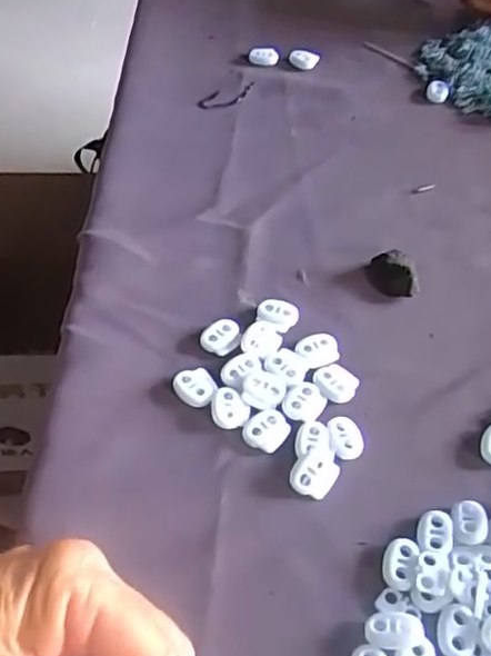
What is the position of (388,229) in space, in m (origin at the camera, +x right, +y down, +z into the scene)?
(0.089, -0.061, 0.419)

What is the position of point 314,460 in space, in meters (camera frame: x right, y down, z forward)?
(0.033, 0.062, 0.306)

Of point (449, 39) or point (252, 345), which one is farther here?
point (449, 39)

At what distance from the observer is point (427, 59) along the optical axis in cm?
53.2

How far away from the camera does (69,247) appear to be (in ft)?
2.74

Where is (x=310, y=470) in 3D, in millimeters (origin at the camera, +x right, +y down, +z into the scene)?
(30, 66, 302)

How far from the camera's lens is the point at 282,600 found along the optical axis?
27.3 cm

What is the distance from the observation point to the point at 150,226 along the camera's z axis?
0.41 metres

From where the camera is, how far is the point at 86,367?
34.0 centimetres

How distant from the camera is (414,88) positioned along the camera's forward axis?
20.39 inches

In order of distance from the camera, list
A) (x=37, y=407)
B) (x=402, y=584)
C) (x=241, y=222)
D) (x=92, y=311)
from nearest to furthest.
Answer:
(x=402, y=584) → (x=92, y=311) → (x=241, y=222) → (x=37, y=407)

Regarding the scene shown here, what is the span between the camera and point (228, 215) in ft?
1.38

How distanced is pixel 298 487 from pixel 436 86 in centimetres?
34.5

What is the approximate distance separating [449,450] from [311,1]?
433 mm

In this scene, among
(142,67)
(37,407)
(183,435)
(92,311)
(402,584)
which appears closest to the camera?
(402,584)

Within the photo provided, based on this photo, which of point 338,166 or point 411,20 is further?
point 411,20

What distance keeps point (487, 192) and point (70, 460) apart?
1.023 ft

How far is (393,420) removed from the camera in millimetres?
329

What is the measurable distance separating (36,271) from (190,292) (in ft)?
1.70

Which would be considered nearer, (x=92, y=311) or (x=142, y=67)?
(x=92, y=311)

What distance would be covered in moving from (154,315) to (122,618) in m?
0.20

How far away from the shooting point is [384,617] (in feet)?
0.85

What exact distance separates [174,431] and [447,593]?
14.4cm
